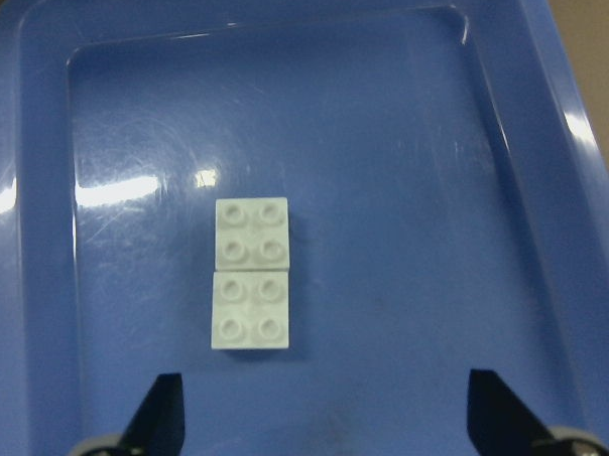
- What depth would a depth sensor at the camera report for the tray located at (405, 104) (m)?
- 0.243 m
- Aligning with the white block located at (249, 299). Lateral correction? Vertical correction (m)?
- 0.029 m to the left; 0.020 m up
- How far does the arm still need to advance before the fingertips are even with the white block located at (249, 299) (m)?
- 0.038 m
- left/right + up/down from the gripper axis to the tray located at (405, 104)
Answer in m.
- 0.049 m to the right; 0.108 m up
